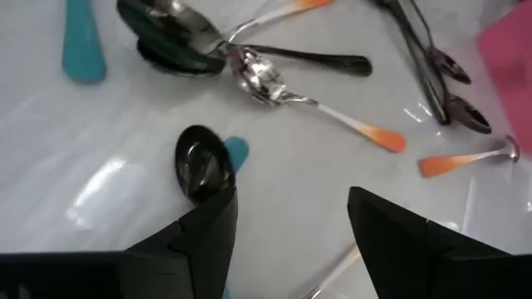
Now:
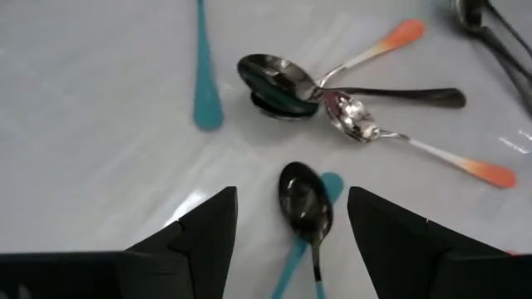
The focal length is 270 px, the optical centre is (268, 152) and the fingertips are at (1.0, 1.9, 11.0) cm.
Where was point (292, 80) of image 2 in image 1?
[190, 28]
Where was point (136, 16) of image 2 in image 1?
out of view
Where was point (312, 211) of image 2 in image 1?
[214, 179]
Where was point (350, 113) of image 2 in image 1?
[257, 72]
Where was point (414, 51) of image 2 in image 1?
[329, 13]
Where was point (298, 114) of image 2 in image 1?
[199, 70]
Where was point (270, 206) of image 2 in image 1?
[165, 174]
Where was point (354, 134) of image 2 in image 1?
[261, 96]
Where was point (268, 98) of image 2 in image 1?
[160, 49]
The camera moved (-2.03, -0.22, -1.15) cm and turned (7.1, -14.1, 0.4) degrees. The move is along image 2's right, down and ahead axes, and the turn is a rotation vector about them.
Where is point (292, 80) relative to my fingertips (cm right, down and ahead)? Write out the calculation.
Match in image 1: (190, 28)
Lens distortion: small
Without the rotation = (190, 28) rotated by (-7.1, 14.1, -0.4) degrees = (260, 71)
Parallax in x = 260 - 292 = -32 px
Pixels from centre = 260 - 268 = -8 px
Depth = (focal length * move right - pixels from centre * move ahead) / parallax = (270 * (-2.03) - (-8) * (-1.15)) / (-32) = (-548.1 - 9.2) / (-32) = -557.3 / (-32) = 17.4 cm
Right of the camera = (x - centre x) * depth / focal length = (292 - 268) * 17.4 / 270 = 1.5 cm
Down from the camera = (y - centre y) * depth / focal length = (80 - 152) * 17.4 / 270 = -4.6 cm
Offset = (right, down, depth) - fingertips = (1.5, -4.6, 17.4) - (1.0, 1.9, 11.0) = (0.5, -6.5, 6.4) cm
Between the fingers? no
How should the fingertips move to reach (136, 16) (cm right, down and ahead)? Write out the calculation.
Match in image 1: out of view, so can't triangulate
Depth by eye: about 20.0 cm
Right of the camera: about -9.9 cm
Down from the camera: about -10.2 cm
Offset = (right, down, depth) - fingertips = (-9.9, -10.2, 20.0) - (1.0, 1.9, 11.0) = (-10.9, -12.1, 9.0) cm
Between the fingers? no
